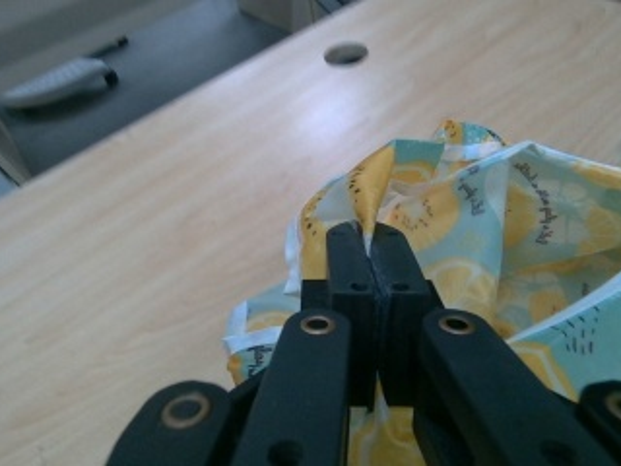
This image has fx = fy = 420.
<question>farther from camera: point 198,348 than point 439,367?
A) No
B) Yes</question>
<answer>B</answer>
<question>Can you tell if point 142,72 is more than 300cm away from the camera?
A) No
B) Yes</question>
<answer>A</answer>
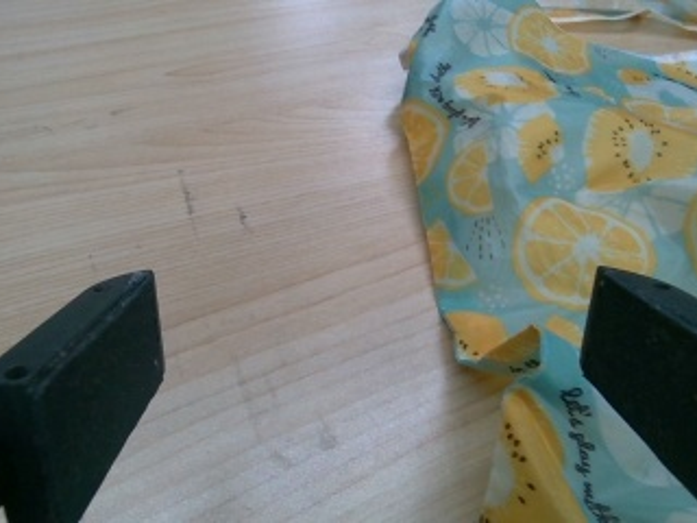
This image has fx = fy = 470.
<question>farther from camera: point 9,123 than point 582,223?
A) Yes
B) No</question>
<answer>A</answer>
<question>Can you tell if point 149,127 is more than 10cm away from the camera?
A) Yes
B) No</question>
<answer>A</answer>
